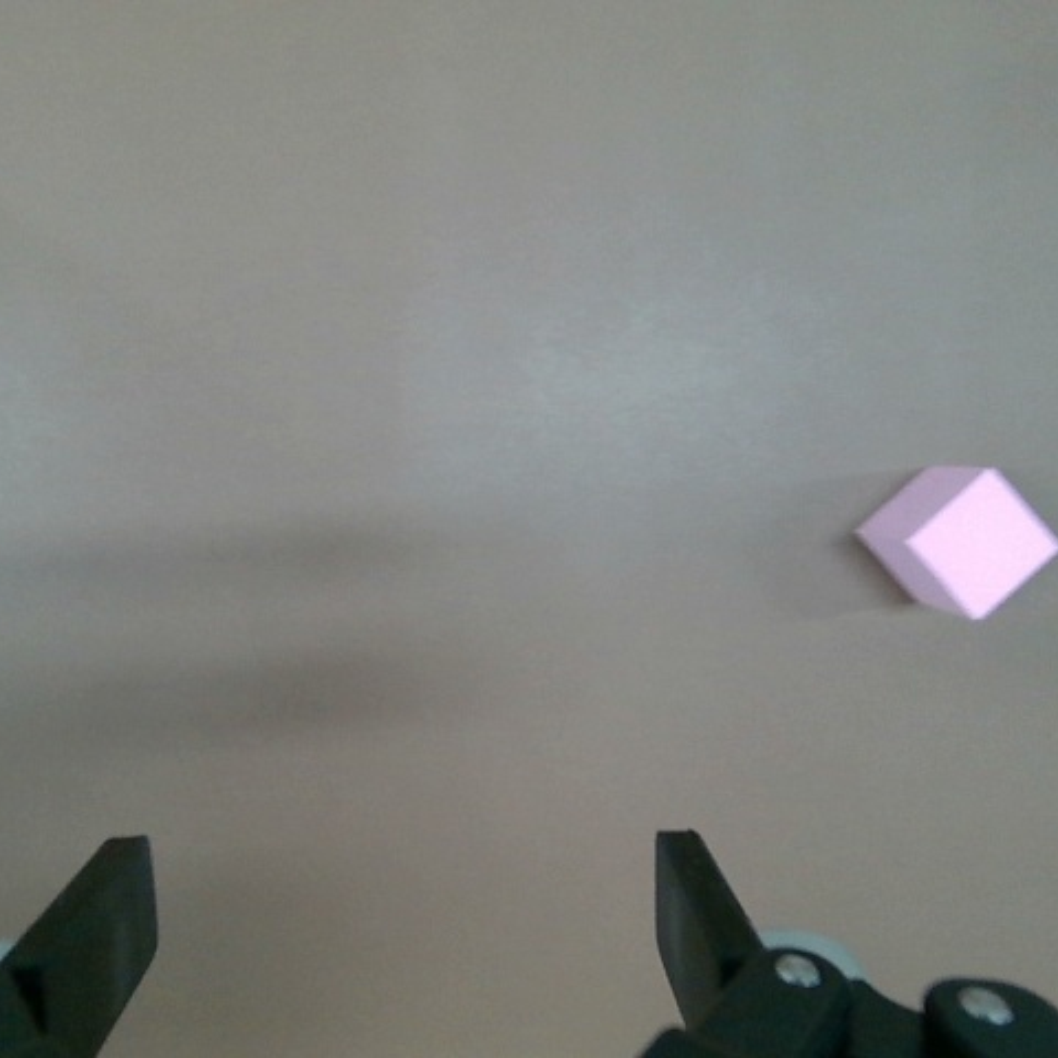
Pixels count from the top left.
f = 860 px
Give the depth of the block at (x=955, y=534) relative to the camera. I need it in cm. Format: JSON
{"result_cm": 45.5}

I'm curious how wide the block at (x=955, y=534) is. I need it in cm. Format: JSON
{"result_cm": 8.2}

